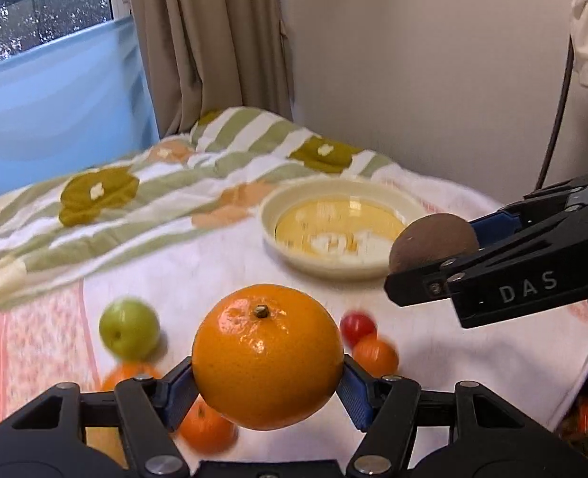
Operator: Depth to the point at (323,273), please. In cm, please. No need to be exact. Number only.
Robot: 35
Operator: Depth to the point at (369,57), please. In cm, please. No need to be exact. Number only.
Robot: 113
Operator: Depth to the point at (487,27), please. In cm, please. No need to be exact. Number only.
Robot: 74
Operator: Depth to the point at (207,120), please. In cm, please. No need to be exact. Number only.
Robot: 127
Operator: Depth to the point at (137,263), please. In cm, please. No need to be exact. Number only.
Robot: 40
